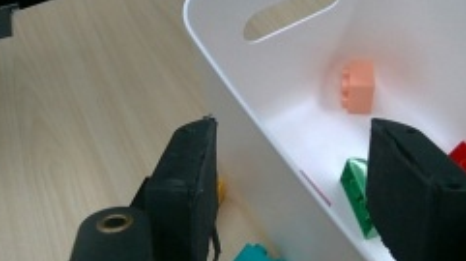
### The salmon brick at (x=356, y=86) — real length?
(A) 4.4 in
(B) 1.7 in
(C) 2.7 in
B

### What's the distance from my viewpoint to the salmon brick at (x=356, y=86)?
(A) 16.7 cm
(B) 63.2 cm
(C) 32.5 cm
C

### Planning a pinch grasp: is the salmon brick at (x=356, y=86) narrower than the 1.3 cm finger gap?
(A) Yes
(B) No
B

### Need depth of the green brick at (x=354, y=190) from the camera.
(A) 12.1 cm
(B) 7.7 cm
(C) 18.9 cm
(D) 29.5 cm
D

